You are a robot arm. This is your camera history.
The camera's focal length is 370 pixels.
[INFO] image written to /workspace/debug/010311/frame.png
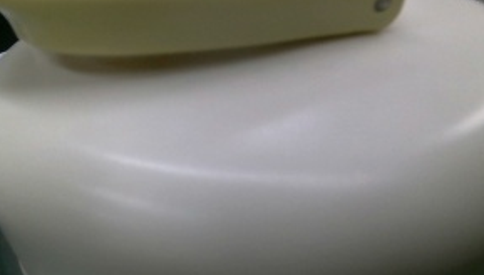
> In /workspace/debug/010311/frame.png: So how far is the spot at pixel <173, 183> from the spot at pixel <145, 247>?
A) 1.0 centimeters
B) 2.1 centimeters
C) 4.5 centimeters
A
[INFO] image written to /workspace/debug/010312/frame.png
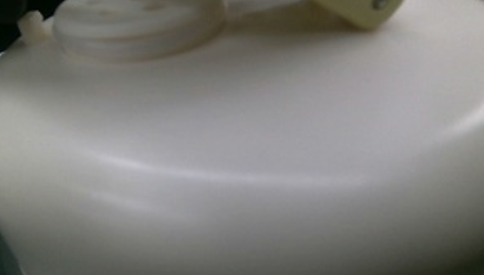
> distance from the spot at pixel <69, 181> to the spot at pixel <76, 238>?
0.9 centimeters
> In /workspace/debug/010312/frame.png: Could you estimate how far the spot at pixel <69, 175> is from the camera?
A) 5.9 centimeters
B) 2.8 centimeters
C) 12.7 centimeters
A
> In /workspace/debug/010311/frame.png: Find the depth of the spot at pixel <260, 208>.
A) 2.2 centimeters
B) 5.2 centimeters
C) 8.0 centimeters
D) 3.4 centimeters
B
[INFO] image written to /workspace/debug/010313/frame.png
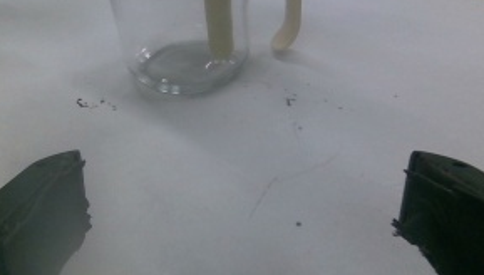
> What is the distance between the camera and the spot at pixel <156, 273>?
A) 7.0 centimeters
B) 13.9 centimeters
B
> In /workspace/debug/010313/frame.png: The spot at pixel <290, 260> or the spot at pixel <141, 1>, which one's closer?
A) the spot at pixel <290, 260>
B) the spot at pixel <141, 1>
A
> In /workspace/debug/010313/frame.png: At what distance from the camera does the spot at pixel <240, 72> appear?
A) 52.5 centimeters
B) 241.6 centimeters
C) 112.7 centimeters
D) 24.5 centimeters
D
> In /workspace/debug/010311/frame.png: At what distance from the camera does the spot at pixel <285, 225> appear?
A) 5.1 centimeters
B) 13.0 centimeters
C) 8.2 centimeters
A
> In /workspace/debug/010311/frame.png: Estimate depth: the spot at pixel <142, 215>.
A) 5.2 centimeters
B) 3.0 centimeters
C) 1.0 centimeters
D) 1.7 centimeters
A
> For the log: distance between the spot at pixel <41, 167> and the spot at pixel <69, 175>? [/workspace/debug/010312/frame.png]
0.6 centimeters
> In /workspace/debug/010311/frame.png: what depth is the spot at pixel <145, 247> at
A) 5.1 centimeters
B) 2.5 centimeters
A
